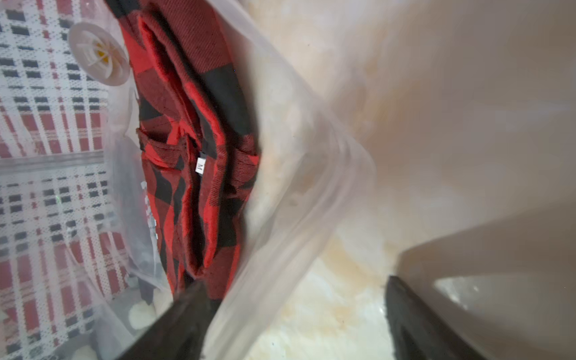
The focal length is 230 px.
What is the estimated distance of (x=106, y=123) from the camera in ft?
2.341

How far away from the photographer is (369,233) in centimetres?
11.0

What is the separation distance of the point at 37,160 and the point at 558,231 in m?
1.079

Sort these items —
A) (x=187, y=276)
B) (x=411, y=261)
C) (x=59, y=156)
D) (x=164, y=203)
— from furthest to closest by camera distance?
(x=59, y=156) > (x=164, y=203) > (x=187, y=276) > (x=411, y=261)

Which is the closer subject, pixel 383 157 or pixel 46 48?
pixel 383 157

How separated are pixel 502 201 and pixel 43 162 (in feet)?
3.531

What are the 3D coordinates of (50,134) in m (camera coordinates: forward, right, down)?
(0.661, -0.686, -0.124)

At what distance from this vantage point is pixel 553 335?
0.069 m

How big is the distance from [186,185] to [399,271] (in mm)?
155

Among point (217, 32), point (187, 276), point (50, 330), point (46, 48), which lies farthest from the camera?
point (50, 330)

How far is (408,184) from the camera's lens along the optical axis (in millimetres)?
92

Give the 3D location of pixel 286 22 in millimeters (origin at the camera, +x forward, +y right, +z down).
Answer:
(124, -1, -83)

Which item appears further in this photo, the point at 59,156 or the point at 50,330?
the point at 59,156

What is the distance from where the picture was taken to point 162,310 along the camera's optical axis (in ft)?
1.687

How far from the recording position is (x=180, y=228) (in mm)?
188

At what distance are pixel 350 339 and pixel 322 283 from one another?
3.0 cm

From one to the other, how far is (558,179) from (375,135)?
0.056 metres

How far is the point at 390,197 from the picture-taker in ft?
0.326

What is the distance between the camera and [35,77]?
0.517 metres

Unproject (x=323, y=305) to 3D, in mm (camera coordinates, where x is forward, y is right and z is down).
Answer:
(141, 22, 72)

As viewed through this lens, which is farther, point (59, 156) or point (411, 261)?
point (59, 156)

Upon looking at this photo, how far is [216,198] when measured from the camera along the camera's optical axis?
0.151 meters

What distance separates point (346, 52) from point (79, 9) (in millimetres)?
619
